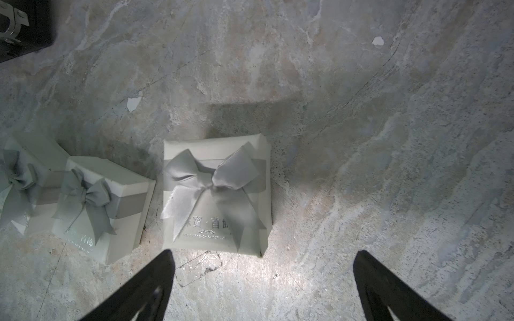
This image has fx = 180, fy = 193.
1. need to line up on the grey satin bow @ <236, 172>, how much each way
I need it in cm.
Shift 1.8 cm left and 2.6 cm up.
2. how much sideways and how much vertical for the gripper to target the white square gift box @ <216, 202>
I need it in cm.
Adjust 3.0 cm left and 1.0 cm up.
3. How far are the pincers' tips from the white cardboard box @ <125, 183>? I need it in cm.
Close to 14.5 cm.
4. Quick check: fingertips to the white square gift box @ <216, 202>, along the approach axis, how far? I need it in cm.
3.2 cm or so.
5. If we only count the gripper's forward direction, how far is the grey satin bow @ <236, 172> from the fingertips? I need it in cm.
4.2 cm in the pointing direction.
